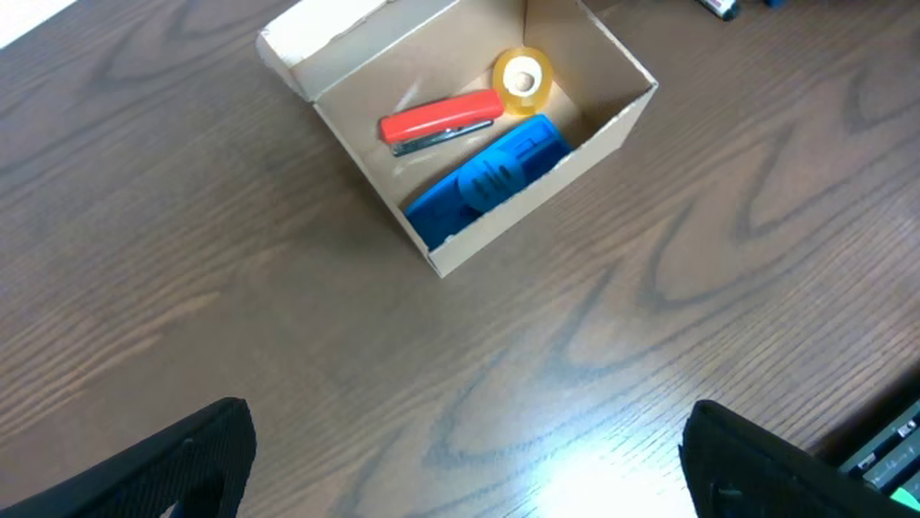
**If someone viewed this photo upside down, would the tape roll look higher than the blue magnetic whiteboard duster to them?
A. no
B. yes**
A

**Using screen coordinates where y increases downward, is the dy needed to move a cursor from the blue magnetic whiteboard duster to the tape roll negative or positive?
A. negative
B. positive**
A

